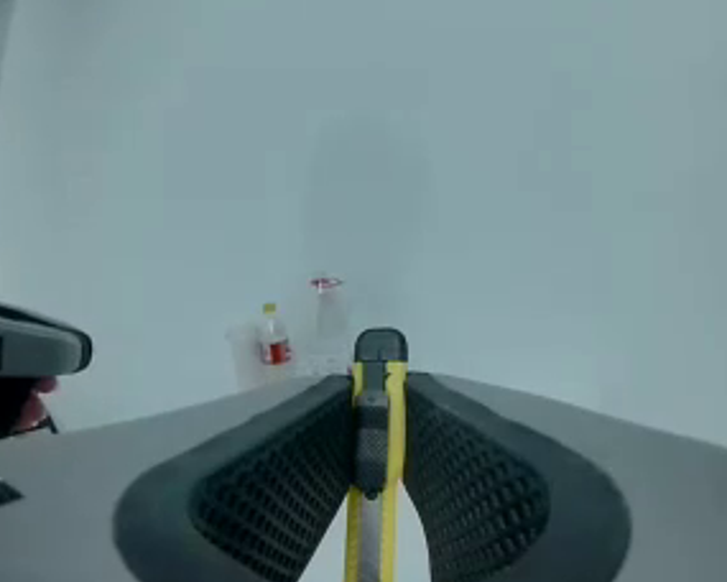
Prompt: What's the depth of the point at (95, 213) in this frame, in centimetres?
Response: 116.1 centimetres.

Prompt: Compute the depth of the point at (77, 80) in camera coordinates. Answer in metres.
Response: 1.158 metres.

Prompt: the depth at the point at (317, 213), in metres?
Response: 0.853 metres.

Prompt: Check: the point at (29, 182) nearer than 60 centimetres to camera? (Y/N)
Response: N.

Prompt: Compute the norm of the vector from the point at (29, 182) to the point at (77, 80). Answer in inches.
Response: 17.1 inches.

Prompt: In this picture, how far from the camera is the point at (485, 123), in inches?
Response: 27.1 inches.

